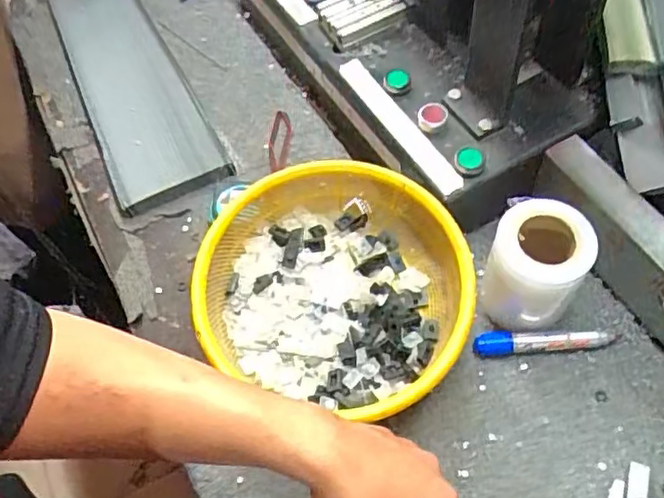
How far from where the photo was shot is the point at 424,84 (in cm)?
61.5

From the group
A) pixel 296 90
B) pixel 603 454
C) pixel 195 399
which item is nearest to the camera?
pixel 195 399

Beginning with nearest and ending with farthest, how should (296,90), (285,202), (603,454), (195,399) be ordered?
(195,399), (603,454), (285,202), (296,90)

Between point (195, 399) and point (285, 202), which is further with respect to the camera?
point (285, 202)

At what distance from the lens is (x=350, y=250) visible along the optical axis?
586 mm

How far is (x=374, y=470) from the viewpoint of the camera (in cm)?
39.4

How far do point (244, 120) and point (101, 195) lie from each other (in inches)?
7.03

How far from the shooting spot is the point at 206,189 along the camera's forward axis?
0.67 meters

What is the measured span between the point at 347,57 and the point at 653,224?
1.068ft

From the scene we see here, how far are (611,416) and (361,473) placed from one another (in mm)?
259

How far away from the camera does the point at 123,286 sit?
62.4cm

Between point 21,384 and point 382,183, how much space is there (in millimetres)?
335

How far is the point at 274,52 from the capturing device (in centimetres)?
75.7

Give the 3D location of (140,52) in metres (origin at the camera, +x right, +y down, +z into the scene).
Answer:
(-0.246, -0.253, 0.807)

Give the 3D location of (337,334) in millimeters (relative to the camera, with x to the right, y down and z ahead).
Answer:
(5, 74, 545)

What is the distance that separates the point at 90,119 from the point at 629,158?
0.57m

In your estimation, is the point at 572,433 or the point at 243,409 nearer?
the point at 243,409

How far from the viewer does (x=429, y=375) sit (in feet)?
1.58

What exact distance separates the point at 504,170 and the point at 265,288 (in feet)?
0.81

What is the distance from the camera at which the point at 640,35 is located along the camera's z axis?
0.53 m

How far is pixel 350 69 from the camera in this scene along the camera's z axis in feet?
2.10

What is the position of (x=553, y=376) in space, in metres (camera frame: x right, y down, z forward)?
(0.193, 0.111, 0.545)
